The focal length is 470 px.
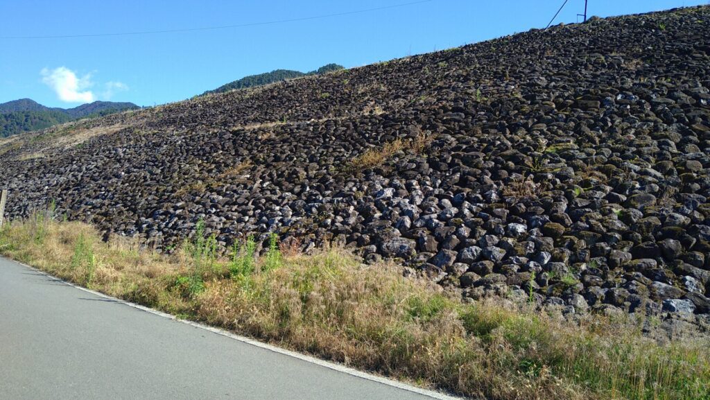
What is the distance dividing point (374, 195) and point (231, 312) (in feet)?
19.3

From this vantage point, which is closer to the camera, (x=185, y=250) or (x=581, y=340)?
(x=581, y=340)

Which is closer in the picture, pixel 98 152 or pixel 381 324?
pixel 381 324

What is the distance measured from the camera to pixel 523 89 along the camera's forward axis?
16625 mm

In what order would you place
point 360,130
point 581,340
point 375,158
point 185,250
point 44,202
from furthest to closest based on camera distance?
point 44,202
point 360,130
point 375,158
point 185,250
point 581,340

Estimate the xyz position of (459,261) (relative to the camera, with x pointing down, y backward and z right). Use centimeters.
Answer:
(107, -820, 183)

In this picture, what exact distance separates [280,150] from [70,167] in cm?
1516

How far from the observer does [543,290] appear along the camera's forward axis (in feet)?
22.7

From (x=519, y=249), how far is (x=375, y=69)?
22.6m

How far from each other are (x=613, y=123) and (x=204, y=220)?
37.3 ft

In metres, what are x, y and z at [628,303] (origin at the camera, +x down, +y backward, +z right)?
(1.31, -5.96, 3.48)

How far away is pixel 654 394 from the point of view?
12.9 feet

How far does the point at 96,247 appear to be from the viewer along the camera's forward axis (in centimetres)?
1249

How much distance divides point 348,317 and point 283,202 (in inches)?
297

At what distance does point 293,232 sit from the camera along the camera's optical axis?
1118cm

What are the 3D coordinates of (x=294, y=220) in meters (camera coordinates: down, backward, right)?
(0.51, -11.86, -1.53)

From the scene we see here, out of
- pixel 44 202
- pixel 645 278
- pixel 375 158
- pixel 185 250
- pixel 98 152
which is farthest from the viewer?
pixel 98 152

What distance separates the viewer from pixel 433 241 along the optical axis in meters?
8.90

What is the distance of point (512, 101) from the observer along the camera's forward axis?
15.4 metres

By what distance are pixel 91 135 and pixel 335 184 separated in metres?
28.7

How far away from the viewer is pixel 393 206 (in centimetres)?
1082

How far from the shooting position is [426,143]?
14070mm

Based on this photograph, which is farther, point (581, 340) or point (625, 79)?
point (625, 79)
